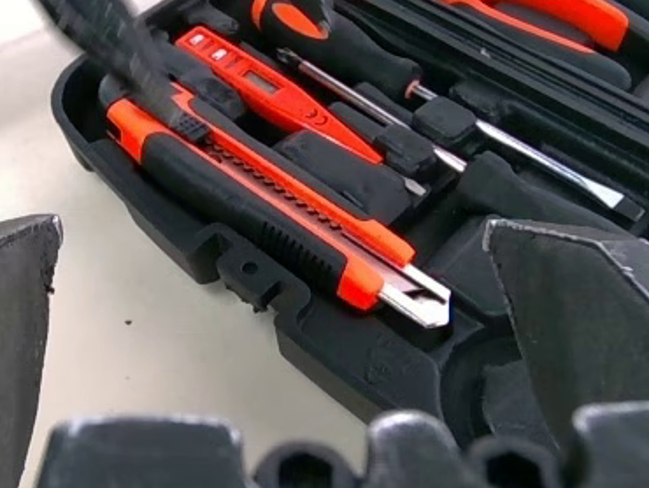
Query: Find out if point <383, 114> is farther than 5 inches from the camera
Reply YES or NO.
Result: YES
Query: What's the camera's distance to point <563, 222>?
Result: 9.4 inches
Query: Is point <570, 43> less than 20 inches from the camera? Reply YES or NO.
Result: YES
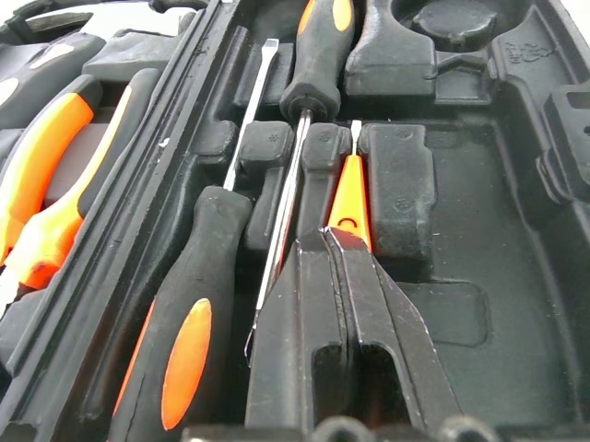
Query: Find out if the slim orange screwdriver @ <349, 192> is farther than 2 inches from the camera
Reply YES or NO.
Result: YES
Query: What's the camera's distance to point <510, 313>?
Result: 4.0 inches
Query: Is point <148, 43> less than 4 inches from the camera? Reply YES or NO.
Result: NO
